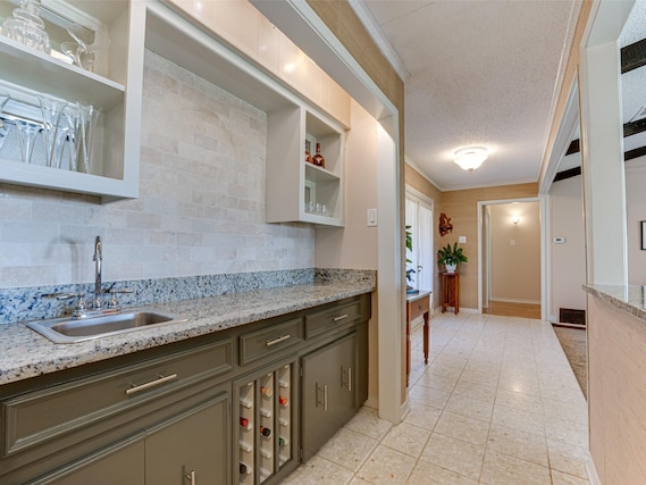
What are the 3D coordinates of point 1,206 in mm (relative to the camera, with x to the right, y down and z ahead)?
(-1077, -122, 1059)

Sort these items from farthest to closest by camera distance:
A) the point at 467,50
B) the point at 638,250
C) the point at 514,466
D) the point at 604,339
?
the point at 638,250
the point at 467,50
the point at 514,466
the point at 604,339

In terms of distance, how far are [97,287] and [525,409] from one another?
2.77 m

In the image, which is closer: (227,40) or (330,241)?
(227,40)

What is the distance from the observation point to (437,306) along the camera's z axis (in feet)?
19.4

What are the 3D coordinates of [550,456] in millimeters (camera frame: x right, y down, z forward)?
(1280, 1203, 1742)

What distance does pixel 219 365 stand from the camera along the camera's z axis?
1.18 m

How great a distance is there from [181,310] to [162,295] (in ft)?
0.85

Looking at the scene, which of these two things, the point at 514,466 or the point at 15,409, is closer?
the point at 15,409

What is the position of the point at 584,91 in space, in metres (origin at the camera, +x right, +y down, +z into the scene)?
(1.30, -0.75, 1.54)

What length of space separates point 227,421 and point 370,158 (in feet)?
5.98

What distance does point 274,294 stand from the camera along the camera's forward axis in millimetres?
1774

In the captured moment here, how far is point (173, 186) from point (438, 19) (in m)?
1.71

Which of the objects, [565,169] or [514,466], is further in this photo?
[565,169]

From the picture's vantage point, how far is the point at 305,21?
4.10 ft

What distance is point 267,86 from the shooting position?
1.78 m

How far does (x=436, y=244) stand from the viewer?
19.7ft

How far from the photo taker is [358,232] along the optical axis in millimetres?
2268

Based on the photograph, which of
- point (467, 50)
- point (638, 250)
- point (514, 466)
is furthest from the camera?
point (638, 250)

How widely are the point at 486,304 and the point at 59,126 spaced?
23.6 ft

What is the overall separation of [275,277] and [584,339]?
4.36m

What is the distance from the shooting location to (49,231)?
1.17m

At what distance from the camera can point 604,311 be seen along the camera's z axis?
1369 mm
